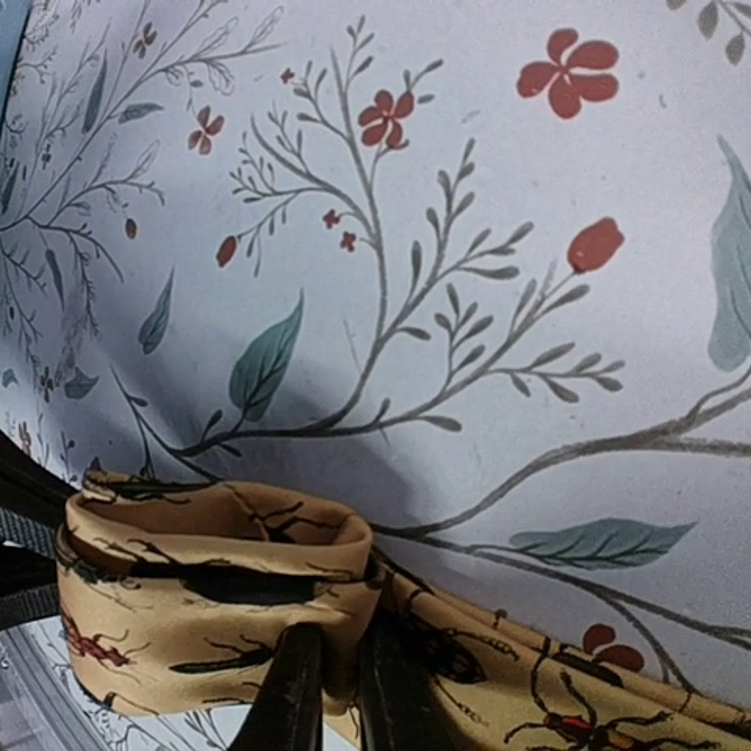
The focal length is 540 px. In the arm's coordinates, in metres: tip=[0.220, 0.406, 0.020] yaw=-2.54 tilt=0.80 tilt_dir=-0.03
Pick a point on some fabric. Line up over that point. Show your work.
Fabric: at (183, 579)
Spot straight below the gripper: (341, 645)
Error right in the picture: about -0.010 m
Error up in the picture: about 0.019 m
Picture right, in the arm's axes = (cos(yaw), sin(yaw)) = (cos(-2.54), sin(-2.54)) = (-0.824, -0.566)
Picture up, in the arm's axes = (-sin(yaw), cos(yaw)) = (0.566, -0.824)
Move = error right * picture right + error up * picture up = -0.010 * (-0.824, -0.566) + 0.019 * (0.566, -0.824) = (0.019, -0.010) m
Target = tip + move = (0.220, 0.406) + (0.019, -0.010) = (0.239, 0.396) m
Length of the move = sqrt(0.019^2 + (-0.010)^2) = 0.021 m
Lined up to begin with (within 0.02 m)? 0.021 >= 0.02, so no
